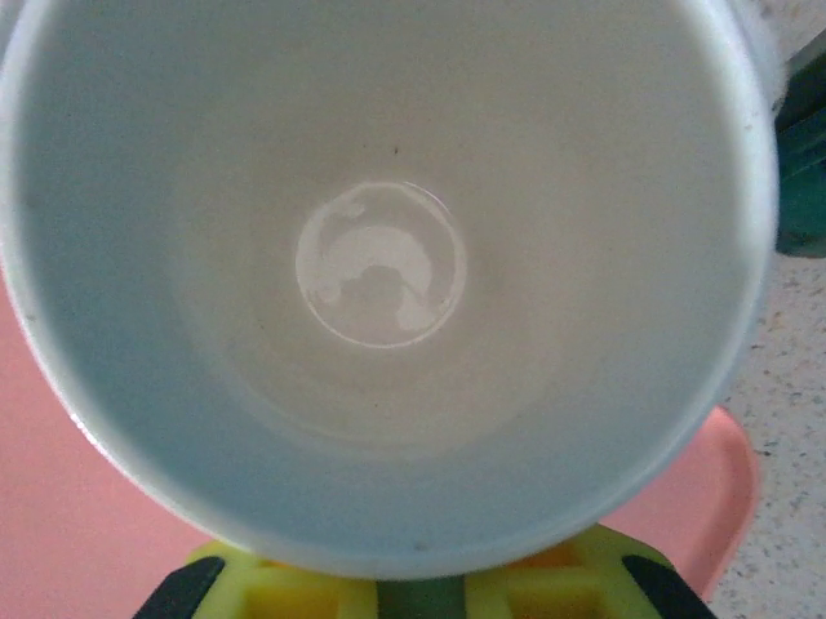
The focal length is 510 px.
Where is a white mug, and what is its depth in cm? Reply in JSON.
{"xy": [389, 280], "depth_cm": 13.7}
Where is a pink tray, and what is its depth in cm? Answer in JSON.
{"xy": [87, 544], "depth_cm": 20.6}
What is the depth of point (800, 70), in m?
0.190
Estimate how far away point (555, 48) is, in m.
0.074
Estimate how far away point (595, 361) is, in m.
0.075
